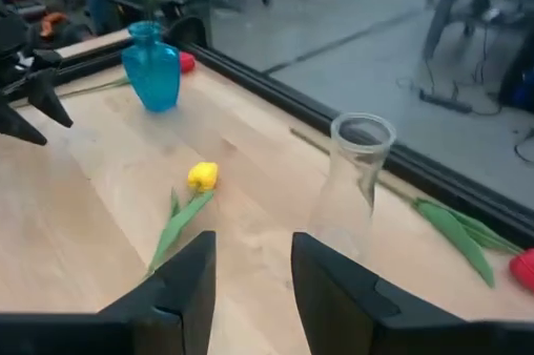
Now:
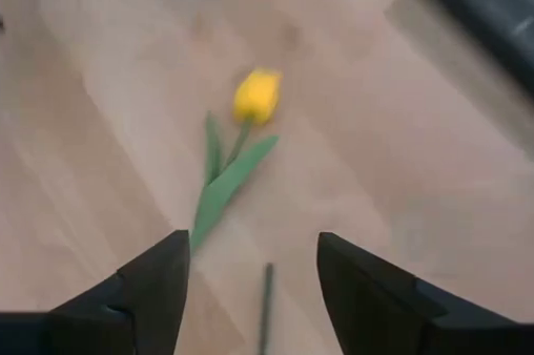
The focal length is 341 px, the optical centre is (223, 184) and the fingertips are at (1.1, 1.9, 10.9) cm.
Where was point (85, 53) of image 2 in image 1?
[93, 165]
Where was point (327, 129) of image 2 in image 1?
[252, 191]
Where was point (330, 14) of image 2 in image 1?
[253, 137]
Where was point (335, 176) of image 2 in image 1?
[259, 217]
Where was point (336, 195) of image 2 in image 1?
[260, 228]
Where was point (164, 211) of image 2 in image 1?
[135, 245]
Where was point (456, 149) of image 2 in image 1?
[342, 198]
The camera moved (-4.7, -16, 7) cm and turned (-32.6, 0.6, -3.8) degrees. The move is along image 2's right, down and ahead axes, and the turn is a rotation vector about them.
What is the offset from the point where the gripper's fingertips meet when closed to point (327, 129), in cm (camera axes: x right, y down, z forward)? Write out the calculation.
Match in image 1: (252, 191)
Lens distortion: small
With the camera's turn undone = (252, 191) rotated by (32.6, -0.6, 3.8) degrees = (260, -22)
Disparity in y = -22 - 129 = -151 px
Pixels from centre = -22 - 184 = -206 px
Depth = (focal length * move down - pixels from centre * move ahead) / disparity = (341 * (-16) - (-206) * 7) / (-151) = (-5456 - (-1442)) / (-151) = -4014 / (-151) = 26.6 cm
Right of the camera = (x - centre x) * depth / focal length = (327 - 223) * 26.6 / 341 = 8.1 cm
Down from the camera = (y - centre y) * depth / focal length = (129 - 184) * 26.6 / 341 = -4.3 cm
From the fingertips = (right, down, depth) - fingertips = (8.1, -4.3, 26.6) - (1.1, 1.9, 10.9) = (7.0, -6.2, 15.7) cm
Between the fingers? no
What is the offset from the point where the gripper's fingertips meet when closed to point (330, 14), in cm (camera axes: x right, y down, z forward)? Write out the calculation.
Match in image 1: (253, 137)
Lens distortion: small
With the camera's turn undone = (253, 137) rotated by (32.6, -0.6, 3.8) degrees = (270, -103)
Disparity in y = -103 - 14 = -117 px
Pixels from centre = -103 - 184 = -287 px
Depth = (focal length * move down - pixels from centre * move ahead) / disparity = (341 * (-16) - (-287) * 7) / (-117) = (-5456 - (-2009)) / (-117) = -3447 / (-117) = 29.5 cm
Right of the camera ~ 9.4 cm
Down from the camera ~ -14.9 cm
From the fingertips = (right, down, depth) - fingertips = (9.4, -14.9, 29.5) - (1.1, 1.9, 10.9) = (8.3, -16.8, 18.6) cm
Between the fingers? no
